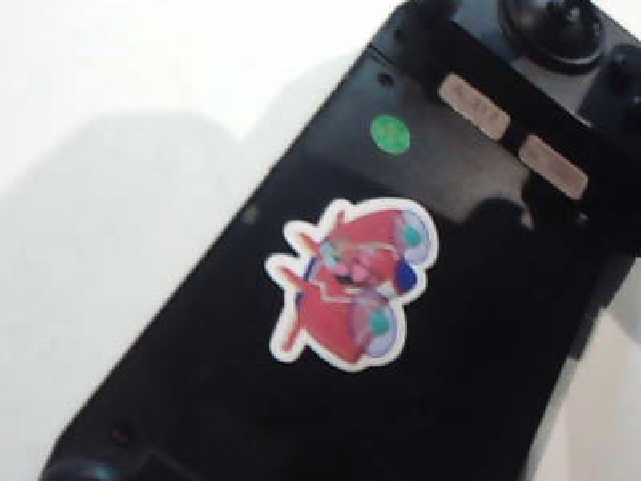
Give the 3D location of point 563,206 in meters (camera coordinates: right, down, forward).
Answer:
(0.060, -0.008, 0.183)

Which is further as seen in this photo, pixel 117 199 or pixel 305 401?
pixel 117 199

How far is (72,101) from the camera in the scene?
0.169m

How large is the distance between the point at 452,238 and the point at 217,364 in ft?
0.209

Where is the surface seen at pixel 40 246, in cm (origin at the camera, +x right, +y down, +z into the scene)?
(-6.0, 0.1, 15.4)

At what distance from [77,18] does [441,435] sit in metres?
0.129

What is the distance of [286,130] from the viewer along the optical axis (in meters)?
0.191

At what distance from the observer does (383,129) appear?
17.3 centimetres

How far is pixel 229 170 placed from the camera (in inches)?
7.08

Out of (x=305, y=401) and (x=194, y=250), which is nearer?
(x=305, y=401)

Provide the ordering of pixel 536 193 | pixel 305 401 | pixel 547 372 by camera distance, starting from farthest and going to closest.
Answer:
pixel 536 193
pixel 547 372
pixel 305 401

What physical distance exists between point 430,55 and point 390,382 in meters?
0.087

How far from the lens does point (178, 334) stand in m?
0.134

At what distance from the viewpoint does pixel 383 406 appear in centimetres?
14.2

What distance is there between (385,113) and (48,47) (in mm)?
81

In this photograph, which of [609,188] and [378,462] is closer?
[378,462]

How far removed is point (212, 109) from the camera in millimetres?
184

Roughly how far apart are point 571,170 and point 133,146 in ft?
0.357

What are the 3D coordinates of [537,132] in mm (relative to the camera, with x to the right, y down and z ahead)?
(55, -27, 188)

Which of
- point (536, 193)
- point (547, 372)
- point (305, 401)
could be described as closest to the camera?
point (305, 401)

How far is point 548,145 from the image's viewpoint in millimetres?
188

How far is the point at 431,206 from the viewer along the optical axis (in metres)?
0.168

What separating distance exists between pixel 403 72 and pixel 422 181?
0.030 metres
